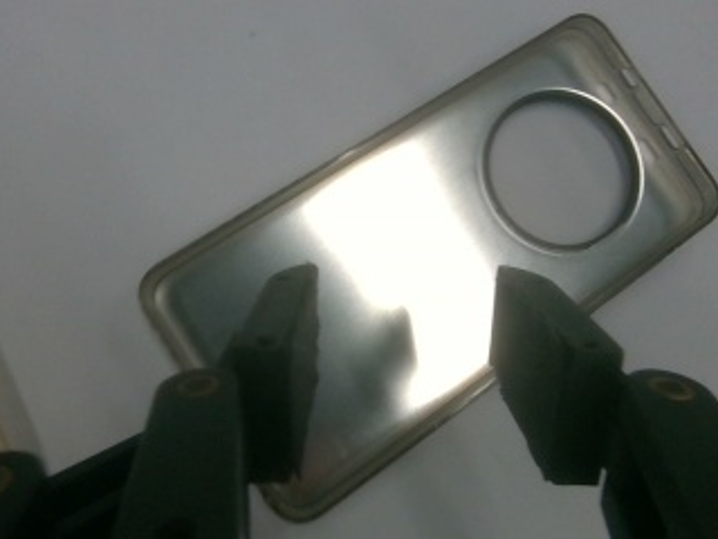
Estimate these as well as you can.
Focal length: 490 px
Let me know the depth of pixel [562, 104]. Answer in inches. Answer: Its depth is about 6.4 inches.
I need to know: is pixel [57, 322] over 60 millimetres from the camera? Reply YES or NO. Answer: YES
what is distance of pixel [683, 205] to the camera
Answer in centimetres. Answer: 16.1 centimetres.
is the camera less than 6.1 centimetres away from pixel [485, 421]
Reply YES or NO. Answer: NO
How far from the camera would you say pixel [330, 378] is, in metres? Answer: Approximately 0.141 metres.
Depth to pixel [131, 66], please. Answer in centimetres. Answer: It's about 14.5 centimetres away.
